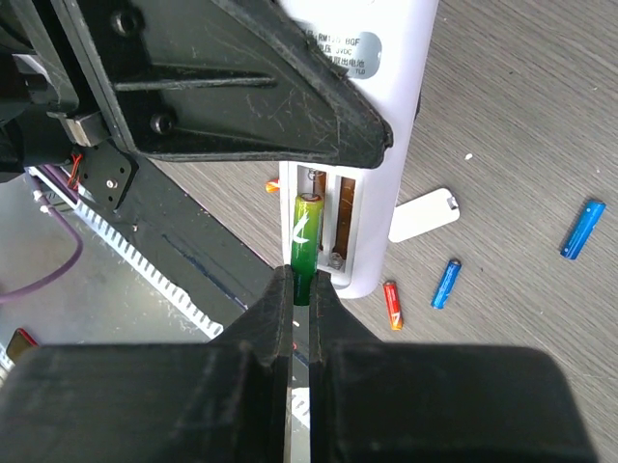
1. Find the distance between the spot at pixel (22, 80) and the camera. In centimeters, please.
20 cm
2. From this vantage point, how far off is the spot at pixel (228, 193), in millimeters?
365 mm
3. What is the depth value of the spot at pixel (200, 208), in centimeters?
38 cm
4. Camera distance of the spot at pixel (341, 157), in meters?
0.11 m
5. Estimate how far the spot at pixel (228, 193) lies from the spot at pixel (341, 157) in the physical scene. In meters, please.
0.27 m
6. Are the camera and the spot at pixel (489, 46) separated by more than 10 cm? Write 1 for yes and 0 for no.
1
